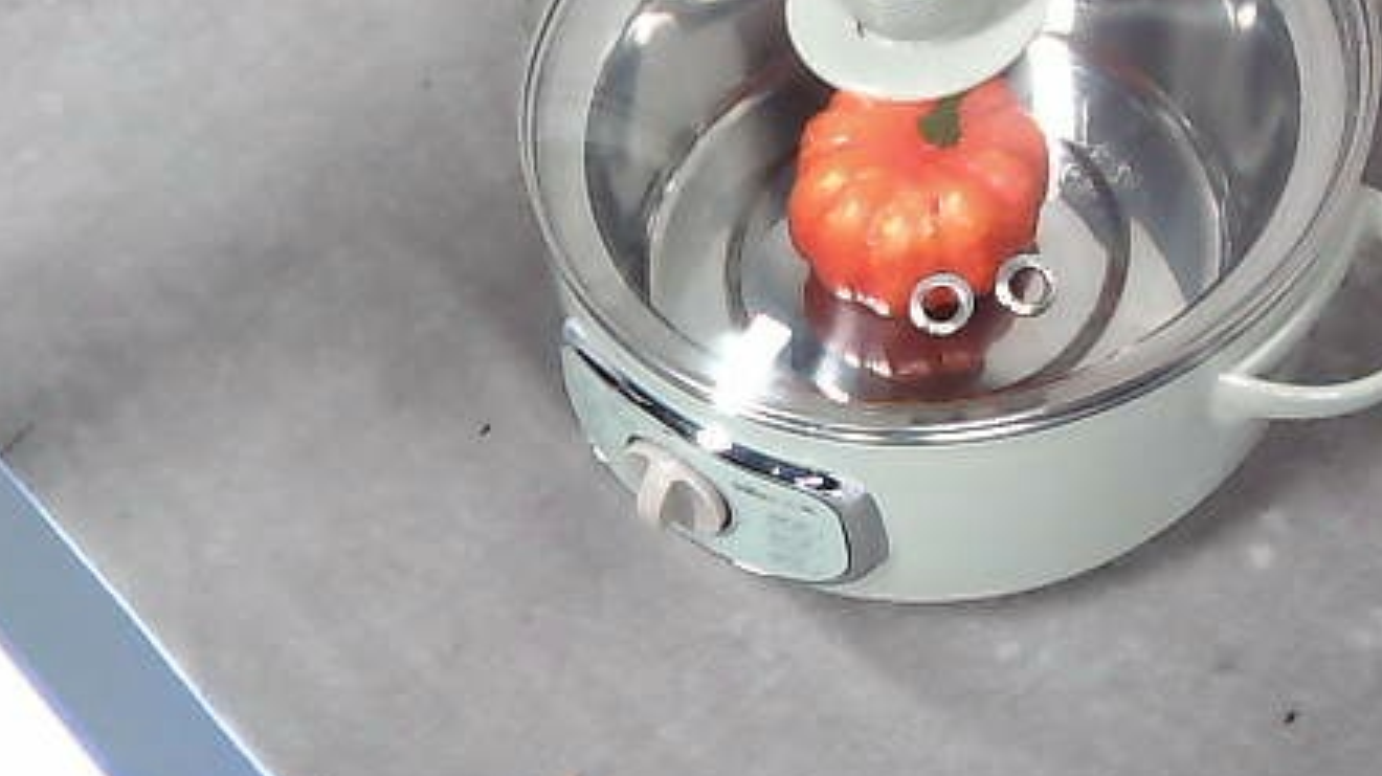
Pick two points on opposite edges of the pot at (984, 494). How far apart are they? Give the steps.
Real span ≈ 23.2 cm
Edges: (561, 306), (1379, 49)
Apparent span = √((1379 - 561)² + (306 - 49)²) = 857 px
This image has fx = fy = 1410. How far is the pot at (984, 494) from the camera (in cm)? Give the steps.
Depth = focal length · real span / apparent span = 1410 · 23.2 / 857 = 38.2 cm
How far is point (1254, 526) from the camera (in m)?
0.48
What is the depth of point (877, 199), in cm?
44.2
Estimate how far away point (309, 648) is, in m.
0.54
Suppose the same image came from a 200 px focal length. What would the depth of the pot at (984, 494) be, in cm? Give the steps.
Depth = focal length · real span / apparent span = 200 · 23.2 / 857 = 5.4 cm
